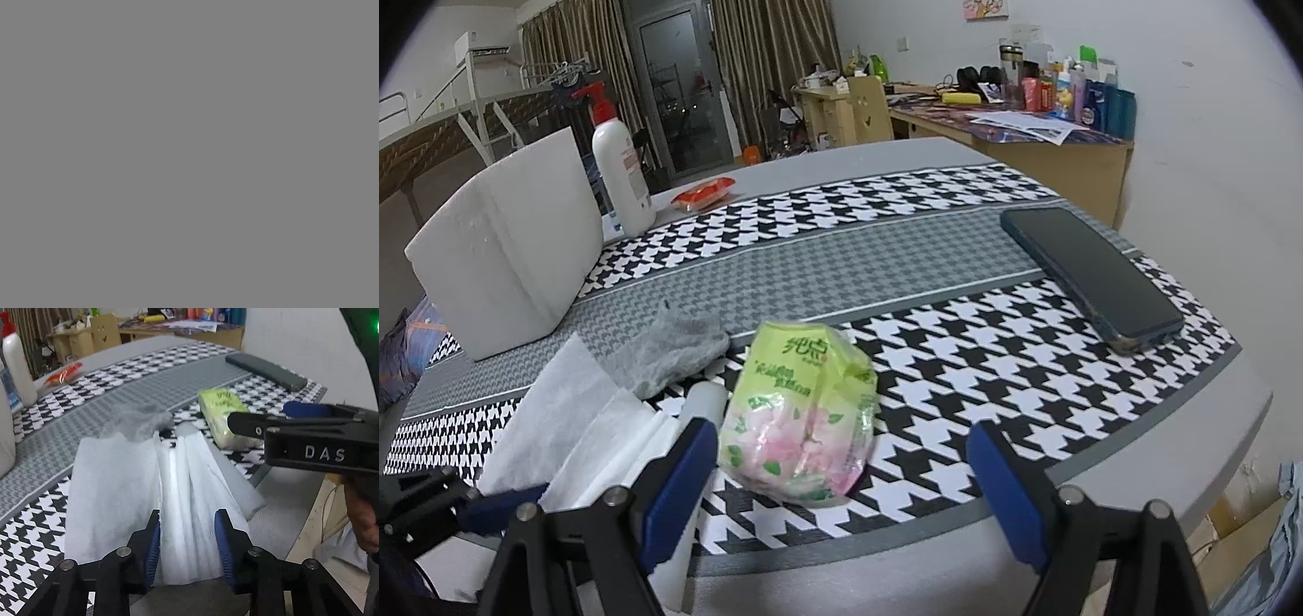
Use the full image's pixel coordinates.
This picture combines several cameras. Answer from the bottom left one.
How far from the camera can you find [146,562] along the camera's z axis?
72 mm

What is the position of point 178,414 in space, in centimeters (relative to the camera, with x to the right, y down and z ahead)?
(-1.3, -5.4, 21.8)

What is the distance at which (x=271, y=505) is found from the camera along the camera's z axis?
5.53 inches

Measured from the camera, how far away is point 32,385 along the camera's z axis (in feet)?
0.796

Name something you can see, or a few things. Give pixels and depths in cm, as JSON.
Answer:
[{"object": "white tissue sheet", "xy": [130, 494], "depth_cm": 12.8}]

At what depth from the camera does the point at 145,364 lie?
1.110 feet

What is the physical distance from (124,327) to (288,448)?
108.8cm

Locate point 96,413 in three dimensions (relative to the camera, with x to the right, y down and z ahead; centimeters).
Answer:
(-11.9, -6.3, 22.3)

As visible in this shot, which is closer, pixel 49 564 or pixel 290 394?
pixel 49 564

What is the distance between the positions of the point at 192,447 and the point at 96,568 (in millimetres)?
113

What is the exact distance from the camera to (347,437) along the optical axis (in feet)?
0.221

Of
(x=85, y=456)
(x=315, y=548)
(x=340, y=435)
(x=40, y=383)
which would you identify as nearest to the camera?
(x=340, y=435)

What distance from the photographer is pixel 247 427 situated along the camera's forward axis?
5.30 inches

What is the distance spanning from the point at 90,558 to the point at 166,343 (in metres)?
0.539

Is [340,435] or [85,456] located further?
[85,456]

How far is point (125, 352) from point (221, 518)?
47.0 centimetres

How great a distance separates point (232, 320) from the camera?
2.881 ft

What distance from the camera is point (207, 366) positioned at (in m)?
0.329
